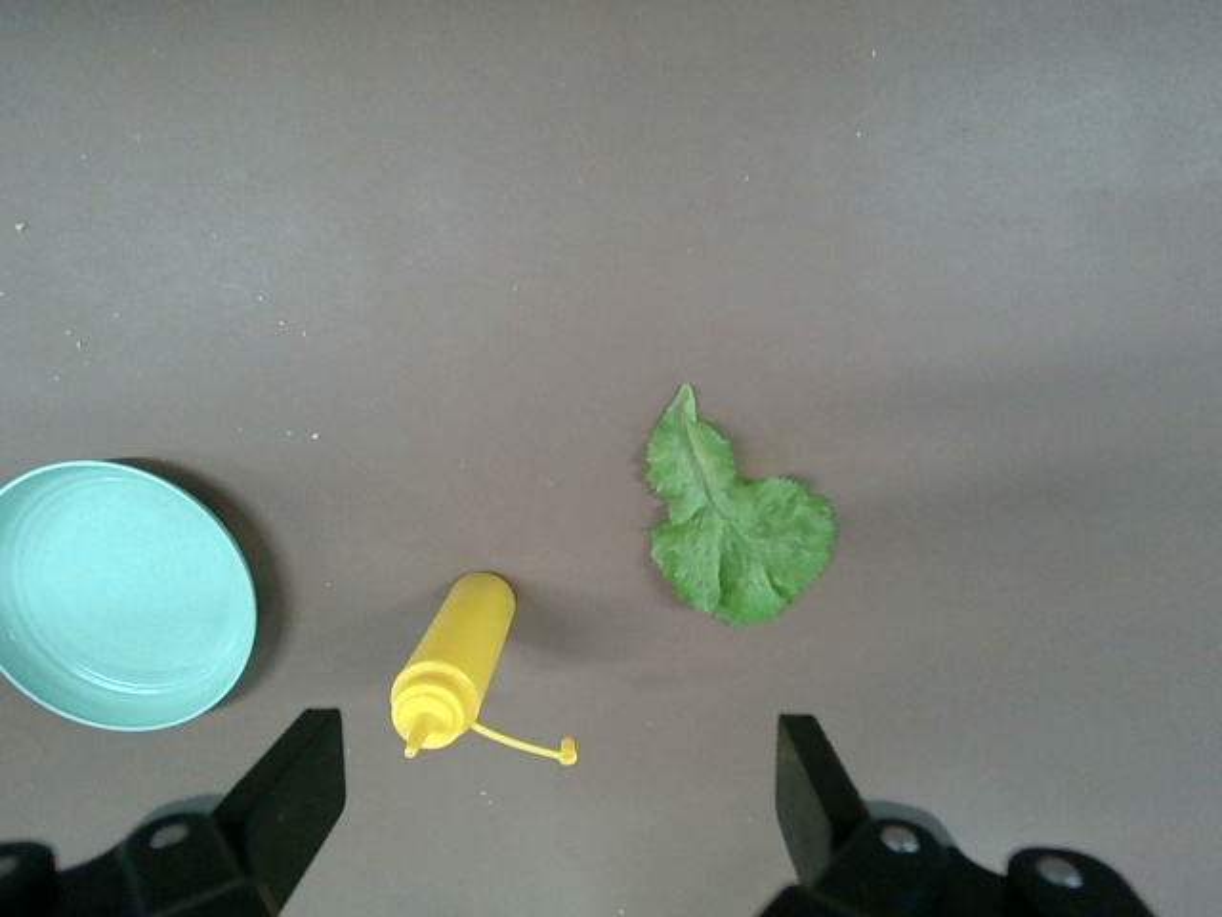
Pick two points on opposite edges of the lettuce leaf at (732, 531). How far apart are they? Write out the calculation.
True span: about 14.4 cm
Edge pixels: (646, 459), (802, 590)
Apparent span = sqrt((802 - 646)^2 + (590 - 459)^2) = 204 px
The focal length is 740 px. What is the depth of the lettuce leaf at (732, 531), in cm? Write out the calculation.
Depth = focal length * true span / apparent span = 740 * 14.4 / 204 = 52.2 cm
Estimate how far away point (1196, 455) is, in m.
0.50
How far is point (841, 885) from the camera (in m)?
0.09
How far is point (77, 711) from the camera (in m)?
0.52
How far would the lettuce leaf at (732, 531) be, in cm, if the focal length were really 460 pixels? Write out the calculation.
Depth = focal length * true span / apparent span = 460 * 14.4 / 204 = 32.5 cm
